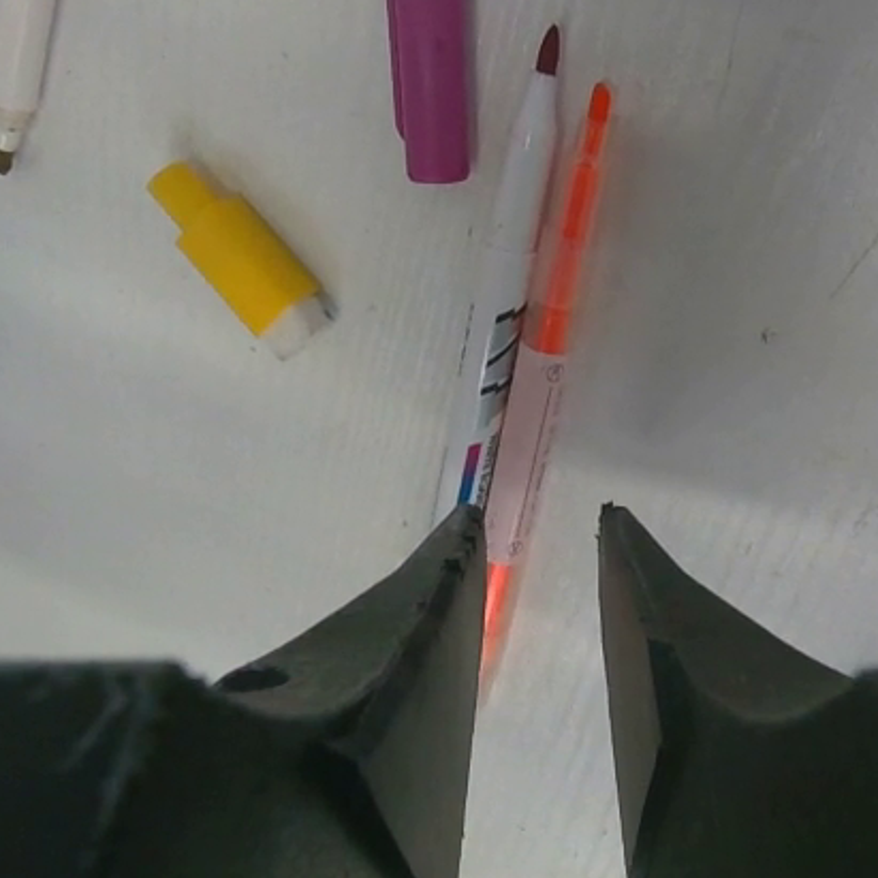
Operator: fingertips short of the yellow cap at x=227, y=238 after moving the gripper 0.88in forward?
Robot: yes
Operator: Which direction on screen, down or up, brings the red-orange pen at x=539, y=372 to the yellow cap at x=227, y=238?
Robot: up
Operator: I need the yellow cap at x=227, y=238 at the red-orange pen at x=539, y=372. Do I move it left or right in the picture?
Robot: right
